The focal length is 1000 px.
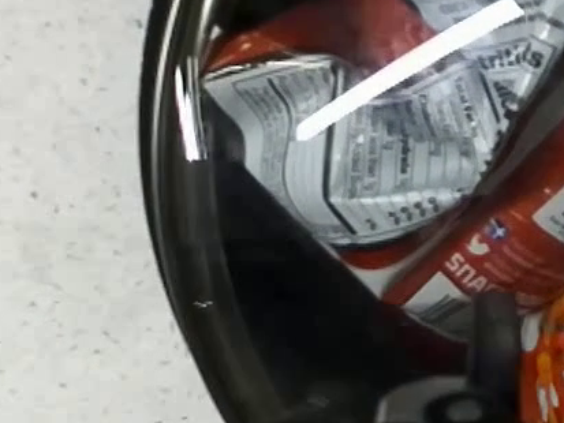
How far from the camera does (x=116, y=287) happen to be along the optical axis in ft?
1.154

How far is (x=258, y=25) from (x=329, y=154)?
0.125 ft

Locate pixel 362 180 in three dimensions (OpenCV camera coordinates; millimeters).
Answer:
(20, -7, 242)

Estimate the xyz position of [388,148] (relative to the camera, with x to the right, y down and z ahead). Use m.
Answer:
(0.026, -0.015, 0.240)

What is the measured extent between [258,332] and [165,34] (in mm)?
85

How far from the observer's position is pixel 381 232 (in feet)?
0.799

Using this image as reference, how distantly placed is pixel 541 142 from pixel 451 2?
39mm

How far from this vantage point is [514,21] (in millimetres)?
221

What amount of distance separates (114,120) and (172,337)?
75 mm

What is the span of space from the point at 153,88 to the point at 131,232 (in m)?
0.094

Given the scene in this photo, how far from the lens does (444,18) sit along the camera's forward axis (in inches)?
9.01

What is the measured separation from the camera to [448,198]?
229mm

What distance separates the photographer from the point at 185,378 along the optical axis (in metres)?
0.355

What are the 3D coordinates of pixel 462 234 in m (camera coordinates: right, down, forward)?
(0.045, 0.006, 0.247)

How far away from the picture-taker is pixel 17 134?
0.346 meters

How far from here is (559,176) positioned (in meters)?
0.234

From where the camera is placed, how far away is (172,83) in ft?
0.853

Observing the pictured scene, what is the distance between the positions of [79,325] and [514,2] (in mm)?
202
